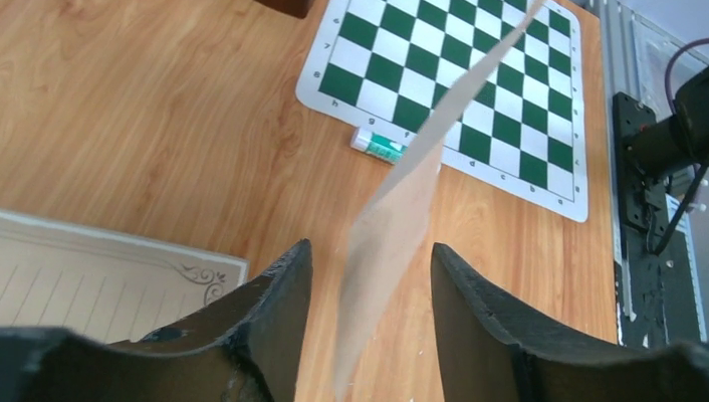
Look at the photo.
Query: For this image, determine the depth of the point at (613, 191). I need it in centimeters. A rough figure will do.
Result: roughly 50 centimeters
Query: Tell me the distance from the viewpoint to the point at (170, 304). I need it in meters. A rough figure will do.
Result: roughly 0.29 meters
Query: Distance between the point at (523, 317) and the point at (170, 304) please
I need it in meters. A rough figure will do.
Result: roughly 0.26 meters
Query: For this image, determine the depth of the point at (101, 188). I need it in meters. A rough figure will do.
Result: roughly 0.30 meters
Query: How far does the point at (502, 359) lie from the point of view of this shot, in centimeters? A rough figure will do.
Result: roughly 7 centimeters
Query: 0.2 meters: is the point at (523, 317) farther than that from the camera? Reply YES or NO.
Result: NO
